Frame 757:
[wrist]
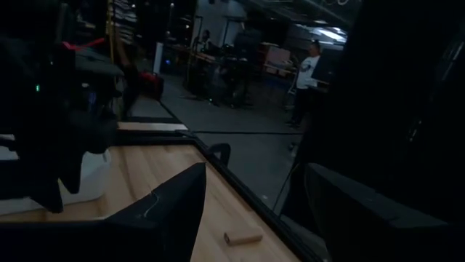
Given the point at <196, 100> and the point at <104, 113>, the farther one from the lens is the point at <196, 100>.
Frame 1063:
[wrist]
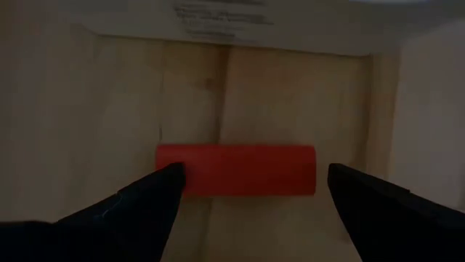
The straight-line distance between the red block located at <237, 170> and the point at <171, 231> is 0.05 m.
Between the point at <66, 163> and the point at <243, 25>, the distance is 0.11 m.
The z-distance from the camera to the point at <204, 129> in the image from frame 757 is 3.61 m.
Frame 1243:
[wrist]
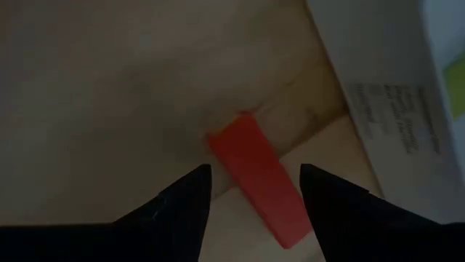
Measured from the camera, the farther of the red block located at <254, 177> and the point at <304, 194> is the red block located at <254, 177>.
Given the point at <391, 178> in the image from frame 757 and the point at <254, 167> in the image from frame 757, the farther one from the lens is the point at <254, 167> in the image from frame 757.
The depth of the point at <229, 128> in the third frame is 0.12 m.
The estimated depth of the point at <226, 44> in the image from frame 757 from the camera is 5.24 m.
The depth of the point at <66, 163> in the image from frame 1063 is 0.12 m.
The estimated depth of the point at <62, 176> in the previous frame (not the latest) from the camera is 0.12 m.
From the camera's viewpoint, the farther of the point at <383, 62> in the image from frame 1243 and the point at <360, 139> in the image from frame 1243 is the point at <360, 139> in the image from frame 1243.
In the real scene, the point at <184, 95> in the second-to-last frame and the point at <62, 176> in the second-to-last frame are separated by 0.07 m, point to point.
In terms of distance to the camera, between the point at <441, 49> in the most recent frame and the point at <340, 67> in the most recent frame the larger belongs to the point at <441, 49> in the most recent frame.
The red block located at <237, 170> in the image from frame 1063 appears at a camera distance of 0.11 m.
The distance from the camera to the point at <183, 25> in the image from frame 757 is 5.03 m.
